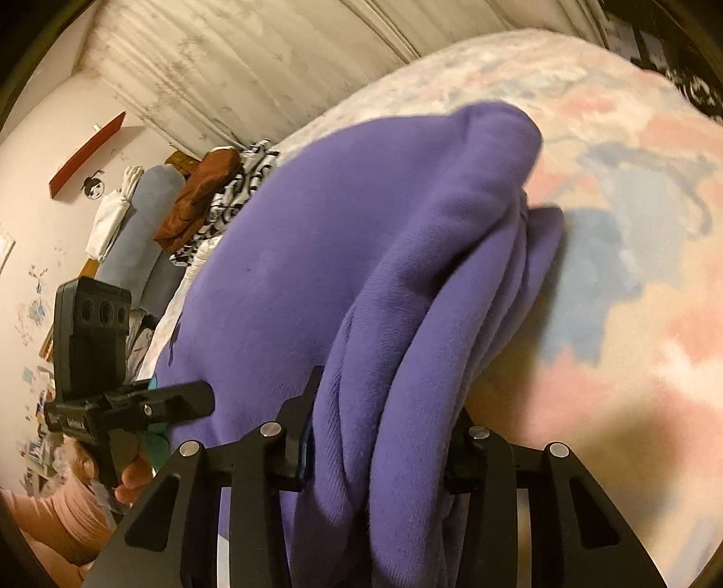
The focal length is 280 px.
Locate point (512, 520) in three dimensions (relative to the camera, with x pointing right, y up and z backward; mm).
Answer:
(33, -47, -43)

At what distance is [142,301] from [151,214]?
41.5cm

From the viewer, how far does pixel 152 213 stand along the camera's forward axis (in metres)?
0.98

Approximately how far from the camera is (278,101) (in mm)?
1227

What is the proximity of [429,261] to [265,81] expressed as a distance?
176.3cm

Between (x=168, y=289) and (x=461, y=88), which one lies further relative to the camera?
(x=168, y=289)

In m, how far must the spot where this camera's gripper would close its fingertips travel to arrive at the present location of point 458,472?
0.07

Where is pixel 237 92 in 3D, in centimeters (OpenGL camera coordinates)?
(-79.6, 135.1, -117.3)

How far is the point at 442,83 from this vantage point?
22.15 inches

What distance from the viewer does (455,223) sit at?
87mm

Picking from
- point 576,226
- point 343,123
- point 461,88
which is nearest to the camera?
point 576,226

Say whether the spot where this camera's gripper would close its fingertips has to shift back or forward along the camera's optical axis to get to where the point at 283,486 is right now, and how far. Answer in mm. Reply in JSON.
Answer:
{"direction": "back", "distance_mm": 62}

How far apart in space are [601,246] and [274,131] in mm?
1808

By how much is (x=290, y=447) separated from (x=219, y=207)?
63.0cm

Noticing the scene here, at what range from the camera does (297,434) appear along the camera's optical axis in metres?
0.08

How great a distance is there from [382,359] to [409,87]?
0.96 meters

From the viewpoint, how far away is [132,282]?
0.94 meters

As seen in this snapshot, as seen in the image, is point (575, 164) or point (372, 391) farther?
point (575, 164)

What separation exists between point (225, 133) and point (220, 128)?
0.186 feet

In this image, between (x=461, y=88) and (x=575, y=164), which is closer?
(x=575, y=164)

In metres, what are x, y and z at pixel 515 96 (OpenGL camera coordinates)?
(0.287, 0.414, -0.355)

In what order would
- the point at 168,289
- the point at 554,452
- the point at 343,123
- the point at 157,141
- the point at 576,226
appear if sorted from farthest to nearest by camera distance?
the point at 157,141
the point at 168,289
the point at 343,123
the point at 576,226
the point at 554,452

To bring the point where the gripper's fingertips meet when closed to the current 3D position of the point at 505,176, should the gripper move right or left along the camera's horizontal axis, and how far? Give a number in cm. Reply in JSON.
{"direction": "right", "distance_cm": 5.3}

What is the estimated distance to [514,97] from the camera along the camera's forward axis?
35.5cm

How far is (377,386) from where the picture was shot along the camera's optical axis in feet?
0.25

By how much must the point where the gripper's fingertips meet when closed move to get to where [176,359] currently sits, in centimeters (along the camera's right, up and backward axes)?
(-13.5, 0.3, -3.3)

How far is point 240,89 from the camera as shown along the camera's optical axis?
45.63 inches
